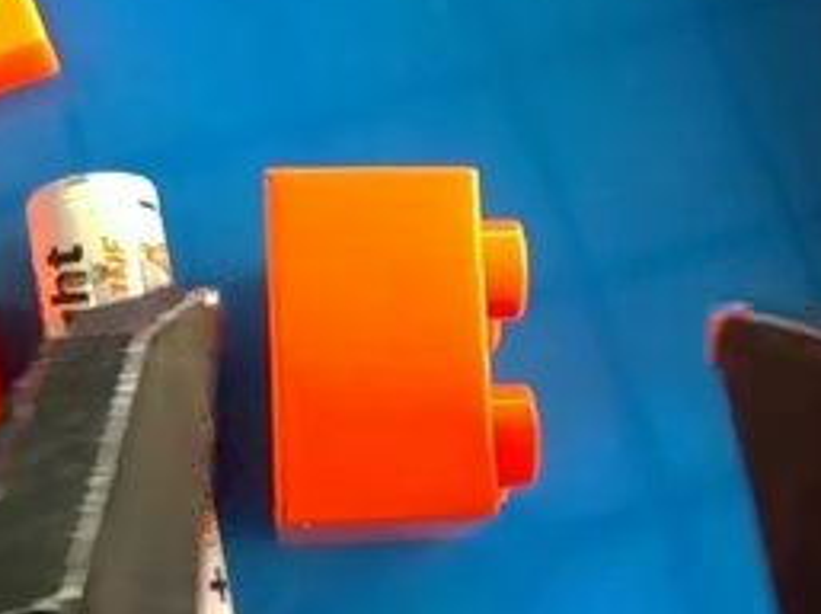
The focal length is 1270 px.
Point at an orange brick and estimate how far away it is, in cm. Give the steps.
Position in the image: (381, 343)
Edges: (395, 166), (408, 531)
Apparent span = √((408 - 395)² + (531 - 166)²) = 365 px
Actual span ≈ 3.1 cm
Depth = focal length × actual span / apparent span = 1270 × 3.1 / 365 = 10.8 cm
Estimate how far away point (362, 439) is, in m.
0.102
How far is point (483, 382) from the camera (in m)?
0.104
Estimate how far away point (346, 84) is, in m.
0.141
